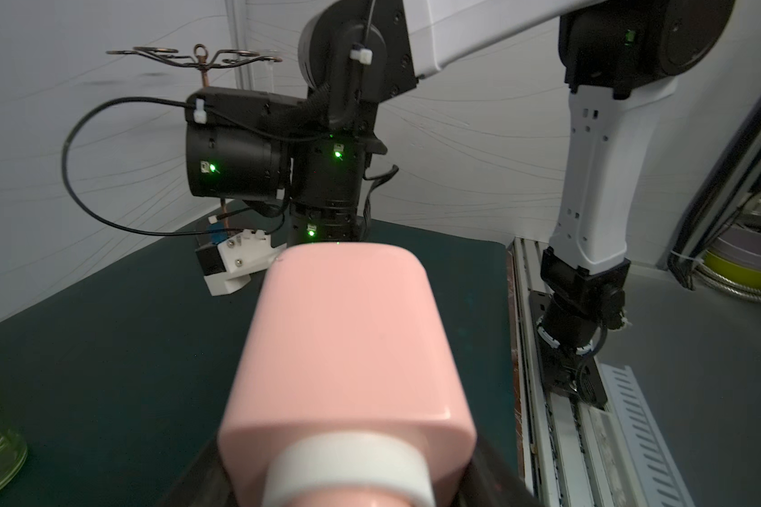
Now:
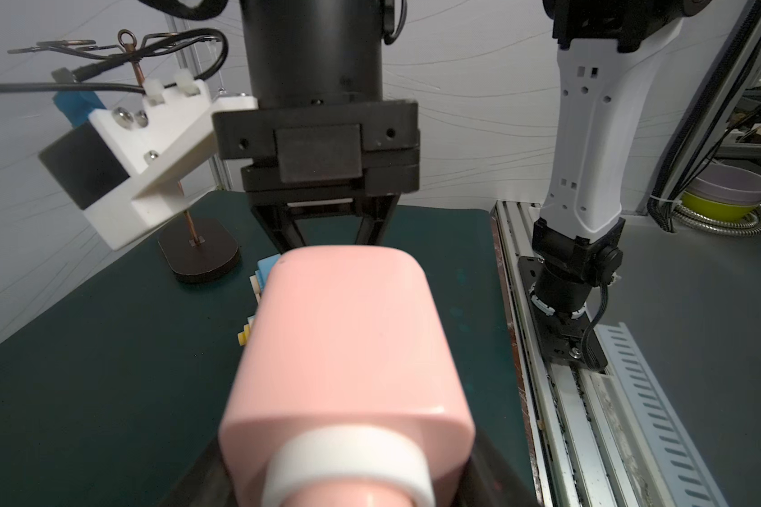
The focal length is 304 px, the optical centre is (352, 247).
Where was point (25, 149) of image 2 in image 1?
[104, 133]
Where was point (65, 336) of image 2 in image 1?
[105, 299]
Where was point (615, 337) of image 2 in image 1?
[618, 378]
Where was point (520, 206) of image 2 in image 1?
[537, 245]
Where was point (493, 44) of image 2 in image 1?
[524, 91]
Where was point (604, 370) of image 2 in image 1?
[603, 407]
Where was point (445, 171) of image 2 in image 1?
[467, 202]
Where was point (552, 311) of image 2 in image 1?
[557, 344]
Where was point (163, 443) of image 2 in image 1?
[180, 403]
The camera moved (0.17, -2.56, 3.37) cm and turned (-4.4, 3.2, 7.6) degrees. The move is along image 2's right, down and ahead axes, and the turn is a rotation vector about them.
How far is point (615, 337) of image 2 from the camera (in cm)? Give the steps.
Same point in image 1: (618, 378)
Lens distortion: small, but non-square pixels can throw off triangulation
Depth by eye ≈ 39.5 cm
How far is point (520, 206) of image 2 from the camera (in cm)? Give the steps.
Same point in image 1: (537, 245)
Lens distortion: small
With the camera's turn undone = (537, 245) rotated by (4.4, -3.2, -7.6) degrees = (512, 199)
Shift in x = 512 - 520 = -8 px, too small to triangulate
Depth by eye ≈ 67.6 cm
